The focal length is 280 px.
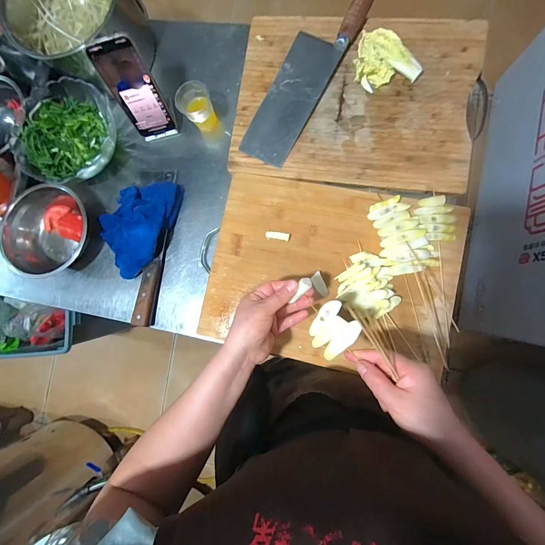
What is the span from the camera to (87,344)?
4.555 ft

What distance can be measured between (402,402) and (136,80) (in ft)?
1.993

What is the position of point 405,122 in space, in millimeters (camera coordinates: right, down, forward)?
(225, -253, 479)

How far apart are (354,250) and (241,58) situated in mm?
438

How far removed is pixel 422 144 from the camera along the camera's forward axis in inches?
18.44

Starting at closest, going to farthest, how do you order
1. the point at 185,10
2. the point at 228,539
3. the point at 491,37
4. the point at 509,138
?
the point at 228,539 < the point at 509,138 < the point at 491,37 < the point at 185,10

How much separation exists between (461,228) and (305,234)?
0.245m

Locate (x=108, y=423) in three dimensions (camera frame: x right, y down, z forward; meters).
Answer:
(-0.792, 0.728, 1.366)

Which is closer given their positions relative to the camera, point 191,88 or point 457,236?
point 457,236

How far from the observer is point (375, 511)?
0.188 m

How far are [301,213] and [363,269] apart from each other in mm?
141

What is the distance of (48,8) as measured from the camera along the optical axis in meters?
0.525

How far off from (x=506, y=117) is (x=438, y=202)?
1.063 m

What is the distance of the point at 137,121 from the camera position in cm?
52.8

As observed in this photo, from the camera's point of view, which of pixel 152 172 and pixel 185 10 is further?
pixel 185 10

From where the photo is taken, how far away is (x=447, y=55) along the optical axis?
18.67 inches

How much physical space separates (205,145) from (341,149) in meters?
0.264

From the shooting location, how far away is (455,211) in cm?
44.9

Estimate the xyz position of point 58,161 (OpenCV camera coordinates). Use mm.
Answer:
(-404, -210, 535)

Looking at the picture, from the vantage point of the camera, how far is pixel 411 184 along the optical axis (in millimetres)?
464

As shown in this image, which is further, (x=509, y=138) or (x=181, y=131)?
(x=509, y=138)

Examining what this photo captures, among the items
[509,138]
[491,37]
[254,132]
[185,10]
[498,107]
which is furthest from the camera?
[185,10]

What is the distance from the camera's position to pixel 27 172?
1.756 feet
